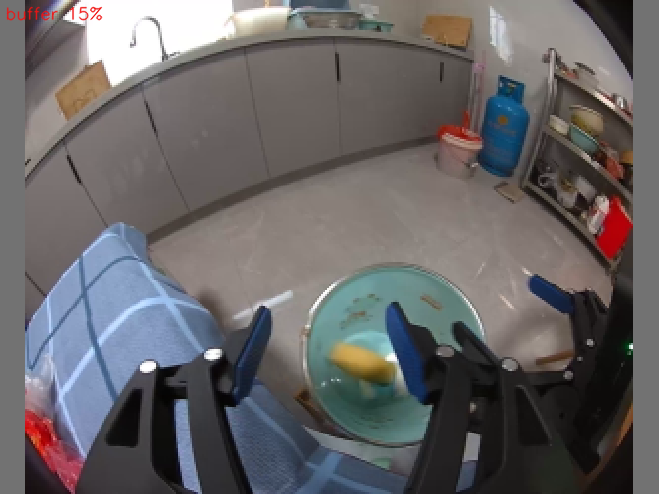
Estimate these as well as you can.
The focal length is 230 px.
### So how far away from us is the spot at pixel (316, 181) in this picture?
It's roughly 118.7 centimetres from the lens.

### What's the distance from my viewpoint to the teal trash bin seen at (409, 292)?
Roughly 31.6 centimetres from the viewpoint.

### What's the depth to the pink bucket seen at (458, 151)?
Its depth is about 102.4 centimetres.

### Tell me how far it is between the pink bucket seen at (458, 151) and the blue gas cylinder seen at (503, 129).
About 42.1 centimetres.

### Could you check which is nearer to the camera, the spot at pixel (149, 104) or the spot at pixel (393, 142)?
That would be the spot at pixel (149, 104).

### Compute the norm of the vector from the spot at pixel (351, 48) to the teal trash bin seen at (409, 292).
Around 110.9 centimetres.

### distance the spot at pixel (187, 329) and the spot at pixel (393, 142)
Just about 146.6 centimetres.

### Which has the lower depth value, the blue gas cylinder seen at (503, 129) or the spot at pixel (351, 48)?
The spot at pixel (351, 48) is closer.

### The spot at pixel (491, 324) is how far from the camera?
60.2 centimetres.

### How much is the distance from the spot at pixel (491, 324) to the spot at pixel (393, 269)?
The distance is about 59.3 centimetres.

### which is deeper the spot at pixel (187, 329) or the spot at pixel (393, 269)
Probably the spot at pixel (393, 269).

